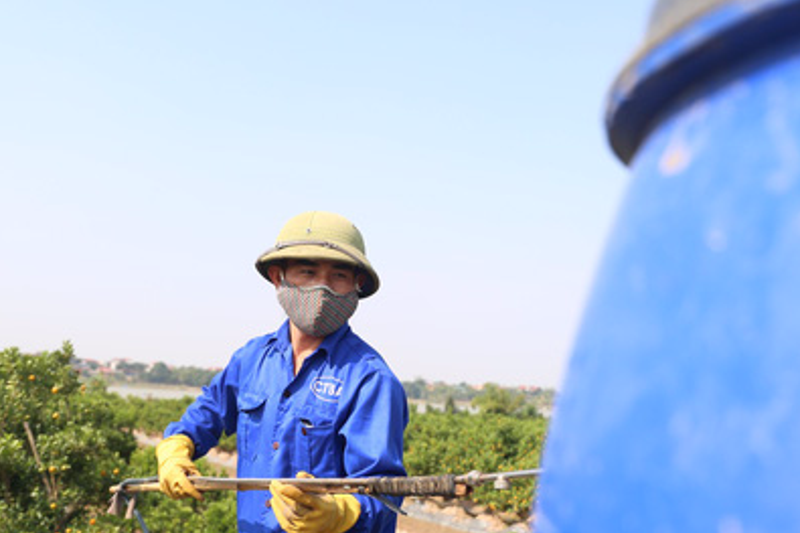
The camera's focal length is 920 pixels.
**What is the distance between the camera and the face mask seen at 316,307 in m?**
2.07 metres

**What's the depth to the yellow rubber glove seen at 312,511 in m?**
1.78 metres

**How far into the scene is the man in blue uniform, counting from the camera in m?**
2.06 metres

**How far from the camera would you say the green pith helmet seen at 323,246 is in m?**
2.07 metres

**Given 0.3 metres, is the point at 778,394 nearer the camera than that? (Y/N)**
N

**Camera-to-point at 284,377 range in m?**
2.14 metres

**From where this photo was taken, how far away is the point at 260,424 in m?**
2.16 metres

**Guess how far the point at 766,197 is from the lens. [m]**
0.73 metres

